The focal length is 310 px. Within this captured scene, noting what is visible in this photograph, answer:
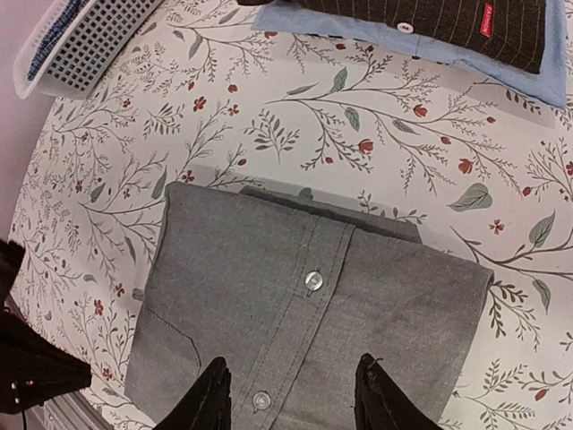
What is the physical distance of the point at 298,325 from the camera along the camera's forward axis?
18.6cm

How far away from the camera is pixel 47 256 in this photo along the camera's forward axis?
34.3 cm

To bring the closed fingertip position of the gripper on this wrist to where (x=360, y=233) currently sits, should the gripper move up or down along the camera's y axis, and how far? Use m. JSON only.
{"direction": "up", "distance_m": 0.039}

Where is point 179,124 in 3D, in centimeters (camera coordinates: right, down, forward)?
(-11.2, -9.2, 29.2)

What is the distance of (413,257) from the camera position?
0.594 ft

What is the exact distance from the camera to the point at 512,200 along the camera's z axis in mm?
179

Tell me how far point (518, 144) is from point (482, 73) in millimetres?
61

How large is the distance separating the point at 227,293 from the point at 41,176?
1.407ft

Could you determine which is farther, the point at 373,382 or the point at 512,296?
the point at 512,296

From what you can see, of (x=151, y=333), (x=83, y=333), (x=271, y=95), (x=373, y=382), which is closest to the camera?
(x=373, y=382)

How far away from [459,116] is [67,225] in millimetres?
456

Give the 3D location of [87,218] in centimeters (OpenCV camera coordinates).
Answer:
(-24.7, 0.6, 32.0)

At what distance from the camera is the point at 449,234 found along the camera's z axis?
191 mm

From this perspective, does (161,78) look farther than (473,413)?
Yes

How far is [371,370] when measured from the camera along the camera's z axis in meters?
0.08

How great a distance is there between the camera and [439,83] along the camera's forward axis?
21.2 centimetres

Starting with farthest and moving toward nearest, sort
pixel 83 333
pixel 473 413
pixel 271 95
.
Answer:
pixel 83 333, pixel 271 95, pixel 473 413

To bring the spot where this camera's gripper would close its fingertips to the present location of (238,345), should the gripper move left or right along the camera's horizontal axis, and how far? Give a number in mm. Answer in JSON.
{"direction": "left", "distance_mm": 35}

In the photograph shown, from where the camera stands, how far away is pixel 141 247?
0.912ft

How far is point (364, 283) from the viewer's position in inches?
7.40

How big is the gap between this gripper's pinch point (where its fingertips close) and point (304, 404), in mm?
106

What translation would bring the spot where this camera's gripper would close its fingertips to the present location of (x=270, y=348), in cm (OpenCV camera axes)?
(-1.3, 3.6, 9.3)

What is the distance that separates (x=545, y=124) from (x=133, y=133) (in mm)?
410

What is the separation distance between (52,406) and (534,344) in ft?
1.92

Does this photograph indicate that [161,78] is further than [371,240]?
Yes

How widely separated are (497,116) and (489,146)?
0.095 ft

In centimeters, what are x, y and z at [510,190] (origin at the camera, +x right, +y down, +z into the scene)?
(16.1, -1.7, 18.0)
